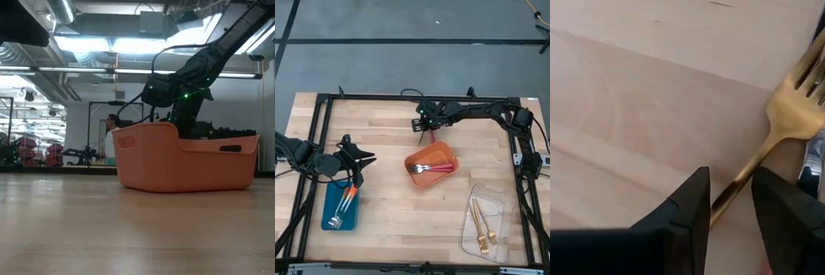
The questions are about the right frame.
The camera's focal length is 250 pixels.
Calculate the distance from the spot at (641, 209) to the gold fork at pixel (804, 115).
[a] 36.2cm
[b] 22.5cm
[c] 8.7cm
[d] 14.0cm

c

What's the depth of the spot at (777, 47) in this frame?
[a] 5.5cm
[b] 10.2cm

b

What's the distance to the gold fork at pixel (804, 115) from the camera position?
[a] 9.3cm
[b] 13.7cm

a

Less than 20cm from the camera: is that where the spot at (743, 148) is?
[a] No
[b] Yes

b

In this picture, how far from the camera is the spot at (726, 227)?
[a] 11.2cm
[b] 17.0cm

a

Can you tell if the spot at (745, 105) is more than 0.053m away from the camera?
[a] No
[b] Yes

b

